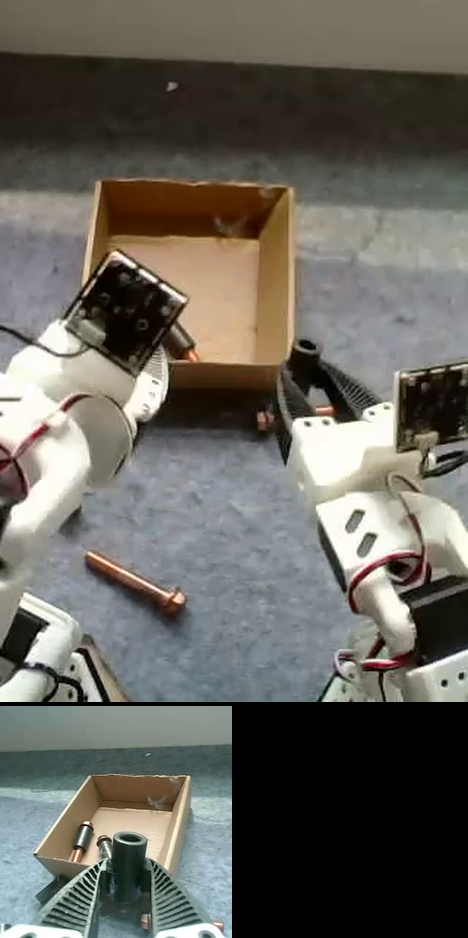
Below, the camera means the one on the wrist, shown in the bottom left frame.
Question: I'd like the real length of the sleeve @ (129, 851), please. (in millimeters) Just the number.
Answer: 37

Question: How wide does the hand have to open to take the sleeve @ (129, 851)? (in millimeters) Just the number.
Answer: 15

